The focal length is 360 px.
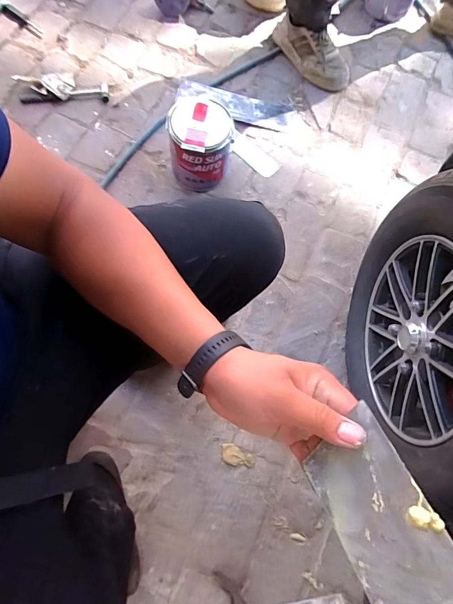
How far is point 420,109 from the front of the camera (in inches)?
45.05

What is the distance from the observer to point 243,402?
0.942ft

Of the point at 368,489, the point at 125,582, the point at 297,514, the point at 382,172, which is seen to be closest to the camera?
the point at 368,489

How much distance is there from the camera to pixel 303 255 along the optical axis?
97.4cm

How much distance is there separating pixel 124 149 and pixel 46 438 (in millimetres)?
869

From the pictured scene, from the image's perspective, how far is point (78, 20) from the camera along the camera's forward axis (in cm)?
114.8

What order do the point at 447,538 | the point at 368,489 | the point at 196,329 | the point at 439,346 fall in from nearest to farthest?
the point at 447,538 < the point at 368,489 < the point at 196,329 < the point at 439,346

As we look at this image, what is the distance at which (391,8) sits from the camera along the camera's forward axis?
1260 millimetres

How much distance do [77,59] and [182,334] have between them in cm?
115.5

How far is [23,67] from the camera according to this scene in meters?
1.079

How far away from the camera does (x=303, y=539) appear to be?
771mm

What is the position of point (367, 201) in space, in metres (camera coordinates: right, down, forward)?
(0.398, -0.281, 1.044)

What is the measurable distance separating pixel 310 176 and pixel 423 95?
0.494m

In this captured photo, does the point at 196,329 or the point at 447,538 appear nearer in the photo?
the point at 447,538

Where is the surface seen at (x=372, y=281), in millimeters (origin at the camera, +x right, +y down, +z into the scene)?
(318, -42, 801)

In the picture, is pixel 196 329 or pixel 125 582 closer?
pixel 196 329

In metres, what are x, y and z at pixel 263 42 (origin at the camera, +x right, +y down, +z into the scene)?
(0.118, -0.838, 1.190)

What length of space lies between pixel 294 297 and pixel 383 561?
2.355ft

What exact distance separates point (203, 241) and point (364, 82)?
3.636 ft

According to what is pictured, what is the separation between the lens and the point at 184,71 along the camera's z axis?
113.5 cm

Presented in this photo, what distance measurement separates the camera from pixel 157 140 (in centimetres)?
103.2

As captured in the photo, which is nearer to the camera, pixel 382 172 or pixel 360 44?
pixel 382 172

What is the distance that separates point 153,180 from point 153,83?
0.337 metres
